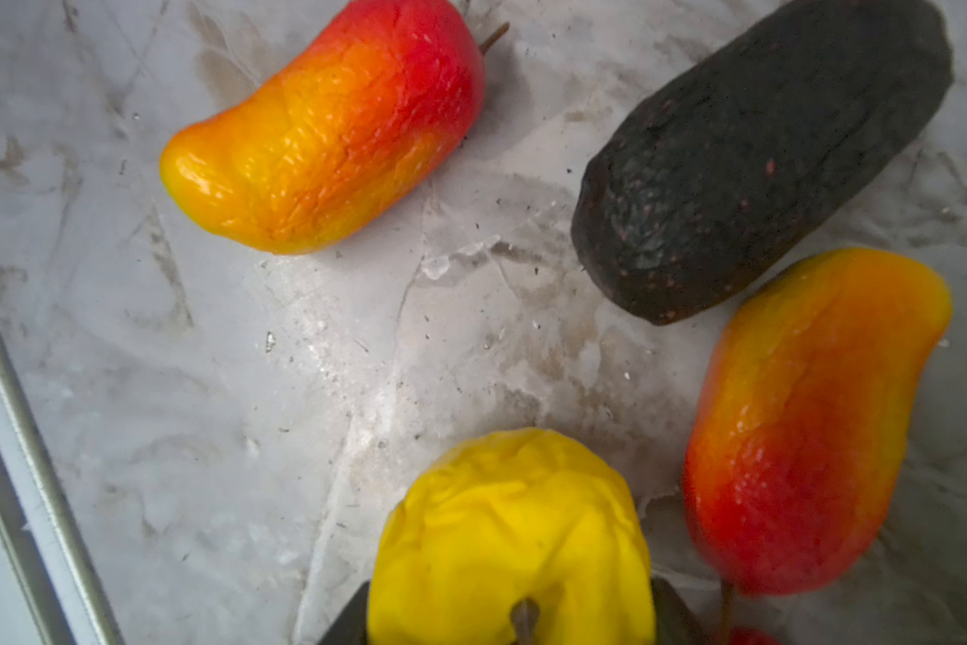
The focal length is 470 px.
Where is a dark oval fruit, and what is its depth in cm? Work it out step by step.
Location: (734, 159)
Opposite edges: (697, 65), (826, 217)
Apparent span = √((826 − 697)² + (217 − 65)²) = 199 px
Physical span ≈ 4.1 cm
Distance from the camera = focal length × physical span ÷ apparent span = 470 × 4.1 ÷ 199 = 9.7 cm
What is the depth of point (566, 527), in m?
0.080
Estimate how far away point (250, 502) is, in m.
0.144
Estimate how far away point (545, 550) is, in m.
0.078
